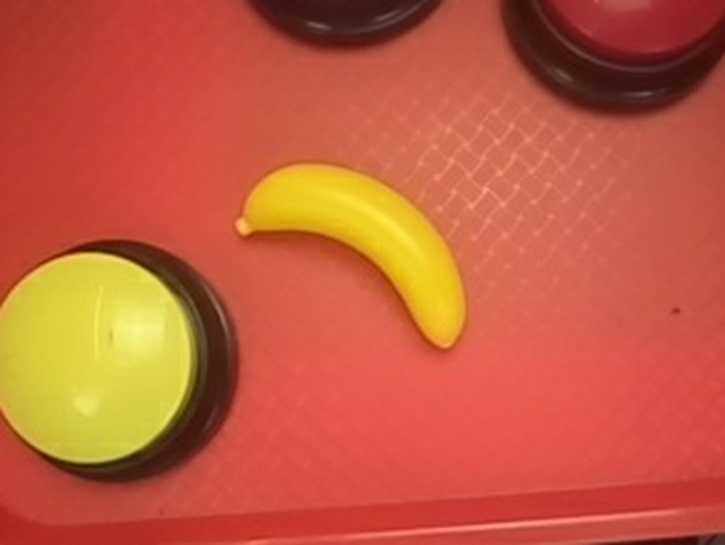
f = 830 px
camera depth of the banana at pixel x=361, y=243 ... 293 mm
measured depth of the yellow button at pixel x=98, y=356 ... 278 mm
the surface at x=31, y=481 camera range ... 306 mm
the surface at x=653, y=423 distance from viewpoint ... 289 mm
